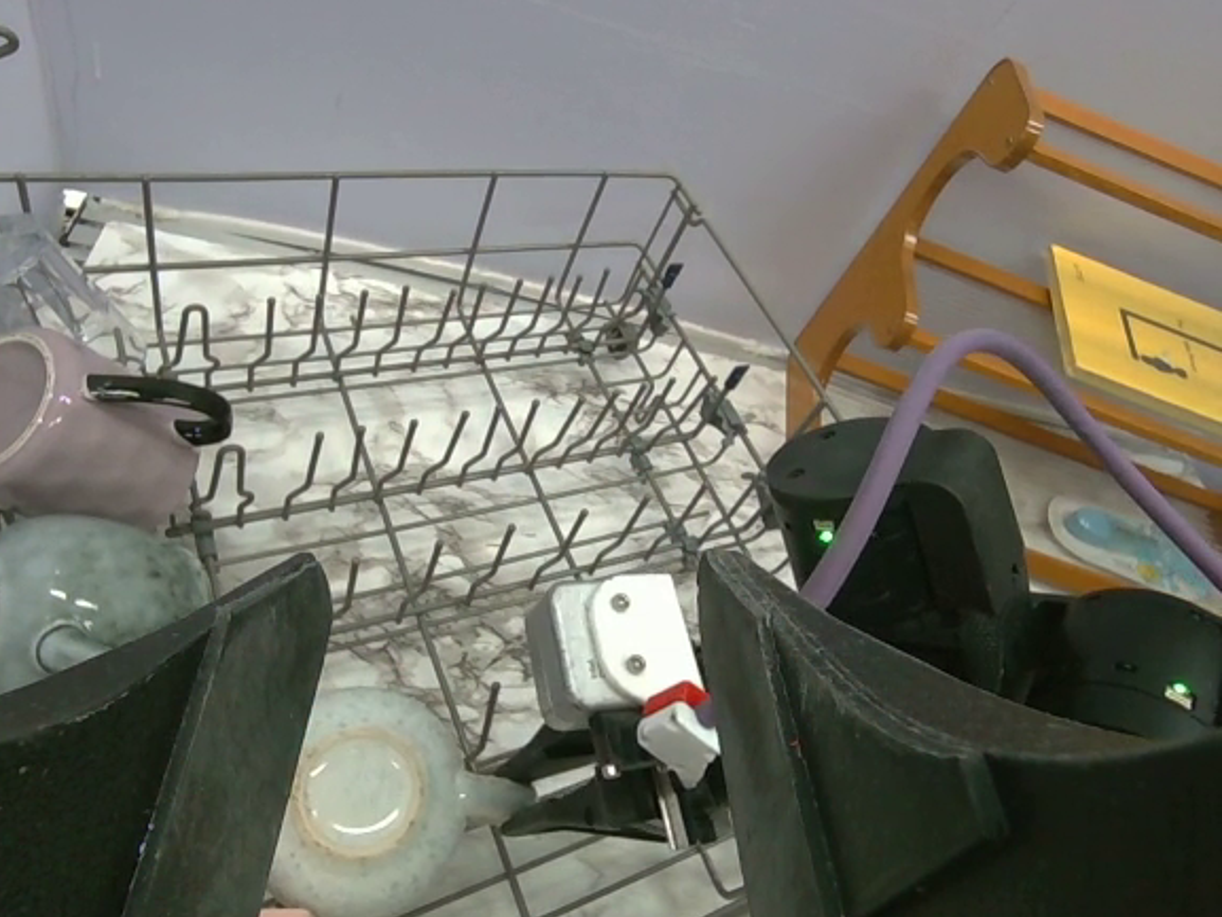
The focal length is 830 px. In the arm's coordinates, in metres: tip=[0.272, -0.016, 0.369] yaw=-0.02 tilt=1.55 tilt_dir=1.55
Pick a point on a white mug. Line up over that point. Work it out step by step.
White mug: at (386, 799)
Going straight down, the gripper lands at: (369, 868)
Error right in the image ~ 0.003 m
Error up in the image ~ 0.026 m
Image right, in the arm's axes = (cos(yaw), sin(yaw)) = (cos(-0.02), sin(-0.02)) = (1.000, -0.020)
Image up, in the arm's axes = (-sin(yaw), cos(yaw)) = (0.020, 1.000)
Move = error right * image right + error up * image up = 0.003 * (1.000, -0.020) + 0.026 * (0.020, 1.000) = (0.004, 0.026) m
Goal = tip + move = (0.272, -0.016) + (0.004, 0.026) = (0.276, 0.010) m
Distance to move = sqrt(0.004**2 + 0.026**2) = 0.026 m
Lined up before the move (within 0.02 m)? 0.026 >= 0.02, so no
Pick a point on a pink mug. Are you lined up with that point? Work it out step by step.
Pink mug: at (43, 424)
Going straight down, the gripper lands at: (369, 868)
Error right in the image ~ -0.166 m
Error up in the image ~ 0.161 m
Image right, in the arm's axes = (cos(yaw), sin(yaw)) = (cos(-0.02), sin(-0.02)) = (1.000, -0.020)
Image up, in the arm's axes = (-sin(yaw), cos(yaw)) = (0.020, 1.000)
Move = error right * image right + error up * image up = -0.166 * (1.000, -0.020) + 0.161 * (0.020, 1.000) = (-0.163, 0.164) m
Goal = tip + move = (0.272, -0.016) + (-0.163, 0.164) = (0.109, 0.148) m
Distance to move = sqrt((-0.163)**2 + 0.164**2) = 0.231 m
Lined up (within 0.02 m)? 0.231 >= 0.02, so no
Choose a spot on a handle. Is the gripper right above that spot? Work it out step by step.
Handle: at (490, 799)
Going straight down, the gripper lands at: (369, 868)
Error right in the image ~ 0.049 m
Error up in the image ~ 0.033 m
Image right, in the arm's axes = (cos(yaw), sin(yaw)) = (cos(-0.02), sin(-0.02)) = (1.000, -0.020)
Image up, in the arm's axes = (-sin(yaw), cos(yaw)) = (0.020, 1.000)
Move = error right * image right + error up * image up = 0.049 * (1.000, -0.020) + 0.033 * (0.020, 1.000) = (0.050, 0.032) m
Goal = tip + move = (0.272, -0.016) + (0.050, 0.032) = (0.322, 0.016) m
Distance to move = sqrt(0.050**2 + 0.032**2) = 0.059 m
Lined up (within 0.02 m)? 0.059 >= 0.02, so no
